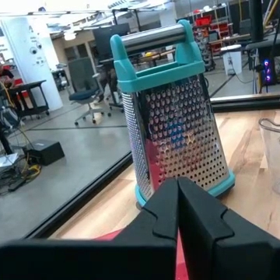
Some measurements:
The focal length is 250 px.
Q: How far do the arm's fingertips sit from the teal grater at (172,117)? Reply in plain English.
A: approx 22.3 cm
